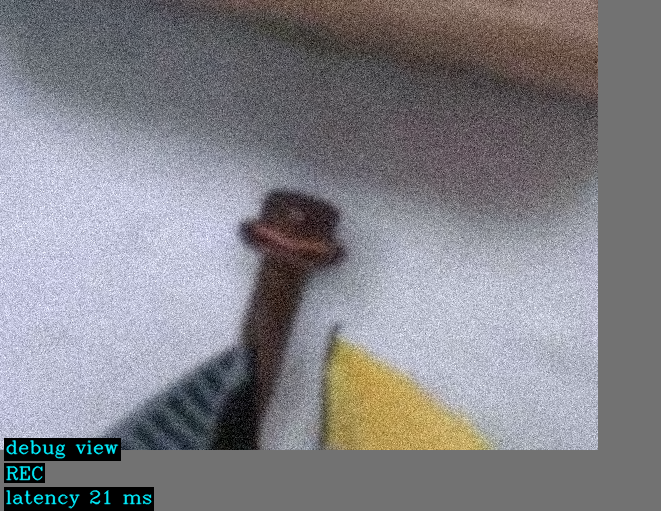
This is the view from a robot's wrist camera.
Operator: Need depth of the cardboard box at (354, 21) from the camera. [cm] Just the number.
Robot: 9.7
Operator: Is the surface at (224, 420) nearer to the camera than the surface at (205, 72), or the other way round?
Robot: surface at (224, 420)
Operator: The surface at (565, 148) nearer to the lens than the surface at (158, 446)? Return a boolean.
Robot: false
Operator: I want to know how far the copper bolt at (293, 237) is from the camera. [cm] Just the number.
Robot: 13.5
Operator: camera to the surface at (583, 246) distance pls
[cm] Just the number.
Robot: 13.0
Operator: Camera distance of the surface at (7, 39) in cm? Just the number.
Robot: 16.8
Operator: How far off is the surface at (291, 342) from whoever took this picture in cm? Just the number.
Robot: 15.0
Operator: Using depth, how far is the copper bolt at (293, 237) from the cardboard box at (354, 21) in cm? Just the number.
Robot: 4.9
